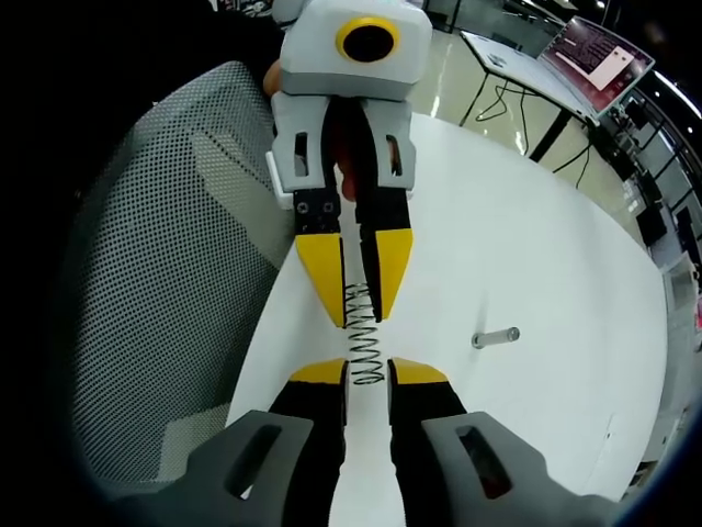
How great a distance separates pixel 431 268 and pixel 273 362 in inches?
6.89

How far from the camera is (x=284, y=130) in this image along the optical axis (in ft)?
0.337

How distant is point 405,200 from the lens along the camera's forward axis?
0.391 feet

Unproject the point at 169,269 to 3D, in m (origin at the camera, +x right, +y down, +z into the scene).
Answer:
(-0.147, 0.006, 0.136)

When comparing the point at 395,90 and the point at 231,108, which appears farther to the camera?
the point at 231,108

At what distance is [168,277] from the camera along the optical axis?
13.6 centimetres

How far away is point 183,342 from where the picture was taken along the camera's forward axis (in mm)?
151

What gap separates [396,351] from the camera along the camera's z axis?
0.630 feet

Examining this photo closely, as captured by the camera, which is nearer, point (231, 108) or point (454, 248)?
point (231, 108)

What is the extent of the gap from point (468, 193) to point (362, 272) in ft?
0.586

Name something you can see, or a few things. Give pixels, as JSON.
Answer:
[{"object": "spring", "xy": [362, 335]}]

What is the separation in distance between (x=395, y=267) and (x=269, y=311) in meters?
0.138

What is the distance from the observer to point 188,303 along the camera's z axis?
154mm

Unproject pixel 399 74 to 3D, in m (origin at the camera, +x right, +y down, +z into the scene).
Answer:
(0.021, -0.099, 0.093)

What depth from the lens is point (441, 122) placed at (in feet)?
1.108

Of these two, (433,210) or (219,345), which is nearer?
(219,345)

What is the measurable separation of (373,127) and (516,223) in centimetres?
25.0

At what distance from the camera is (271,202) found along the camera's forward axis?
0.729 ft
